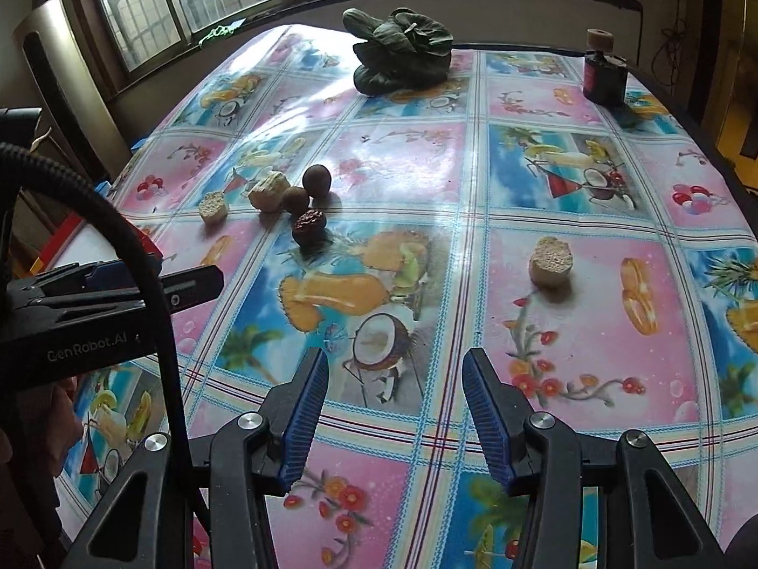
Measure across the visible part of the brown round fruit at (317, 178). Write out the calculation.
Real span: about 2.6 cm
Endpoints: (317, 164), (317, 198)
Apparent span = 198 - 164 = 34 px
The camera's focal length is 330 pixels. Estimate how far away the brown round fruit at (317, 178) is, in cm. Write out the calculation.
Depth = focal length * real span / apparent span = 330 * 2.6 / 34 = 25.2 cm
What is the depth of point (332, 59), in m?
0.452
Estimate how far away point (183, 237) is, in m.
0.270
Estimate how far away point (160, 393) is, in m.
0.170
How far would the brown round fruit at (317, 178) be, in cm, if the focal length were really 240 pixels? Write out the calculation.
Depth = focal length * real span / apparent span = 240 * 2.6 / 34 = 18.4 cm
